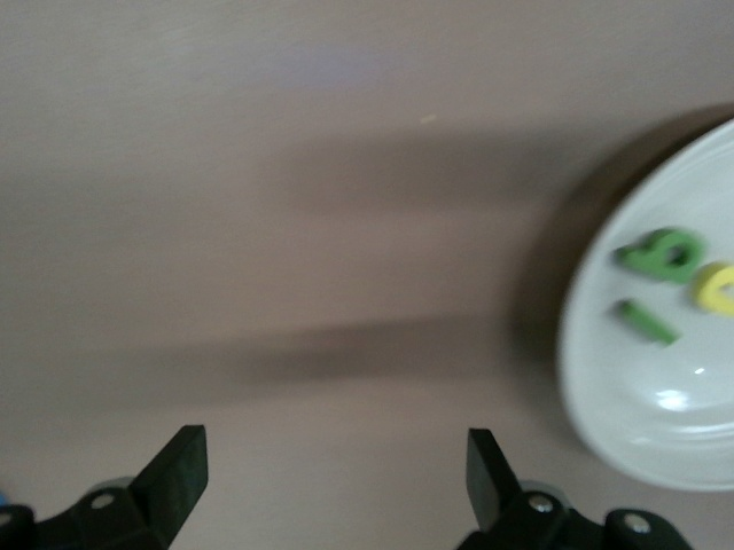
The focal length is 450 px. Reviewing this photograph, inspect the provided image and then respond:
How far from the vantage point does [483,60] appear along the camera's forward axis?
0.587 feet

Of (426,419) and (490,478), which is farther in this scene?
(426,419)

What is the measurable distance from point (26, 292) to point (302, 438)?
15.5 cm

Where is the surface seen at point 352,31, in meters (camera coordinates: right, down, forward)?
(-0.007, -0.097, 0.174)

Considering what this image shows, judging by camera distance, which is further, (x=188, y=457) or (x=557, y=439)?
(x=557, y=439)

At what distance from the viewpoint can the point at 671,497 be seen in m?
0.269

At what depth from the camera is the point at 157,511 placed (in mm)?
115

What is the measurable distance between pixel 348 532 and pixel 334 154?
0.228m

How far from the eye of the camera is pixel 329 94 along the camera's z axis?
18.2 cm

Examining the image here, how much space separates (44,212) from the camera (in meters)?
0.197

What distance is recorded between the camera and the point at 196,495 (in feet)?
0.460

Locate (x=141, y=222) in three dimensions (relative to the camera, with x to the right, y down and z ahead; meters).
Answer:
(-0.103, -0.024, 0.200)

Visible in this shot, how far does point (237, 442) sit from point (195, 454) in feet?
0.373

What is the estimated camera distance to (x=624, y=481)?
264mm

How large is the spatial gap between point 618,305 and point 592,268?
0.044 metres

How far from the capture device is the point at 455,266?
8.31 inches

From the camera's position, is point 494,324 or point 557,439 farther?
point 557,439

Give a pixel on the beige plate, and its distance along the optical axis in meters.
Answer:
(642,424), 0.237 meters
